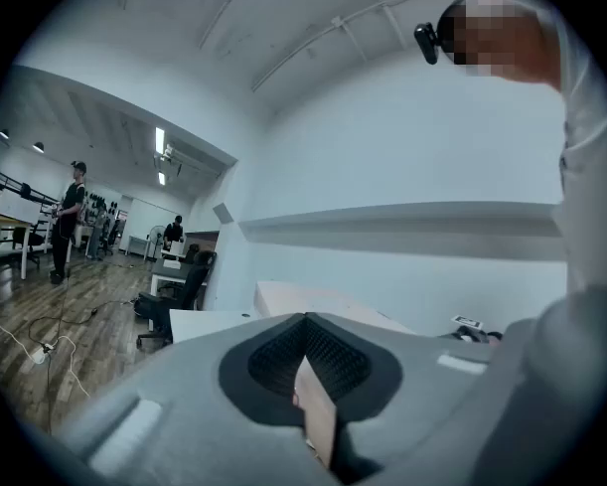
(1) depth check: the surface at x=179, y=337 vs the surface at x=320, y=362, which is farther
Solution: The surface at x=179, y=337
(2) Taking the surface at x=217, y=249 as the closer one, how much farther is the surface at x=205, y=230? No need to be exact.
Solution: 3 ft
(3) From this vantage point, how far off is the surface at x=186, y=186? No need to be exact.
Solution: 15 ft
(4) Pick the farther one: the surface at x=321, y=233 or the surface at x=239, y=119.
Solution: The surface at x=239, y=119
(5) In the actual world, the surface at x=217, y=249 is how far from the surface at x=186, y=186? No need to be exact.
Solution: 16 ft
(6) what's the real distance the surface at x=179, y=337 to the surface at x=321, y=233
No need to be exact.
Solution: 3 ft
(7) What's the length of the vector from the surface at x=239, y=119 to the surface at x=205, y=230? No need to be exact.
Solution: 7 ft
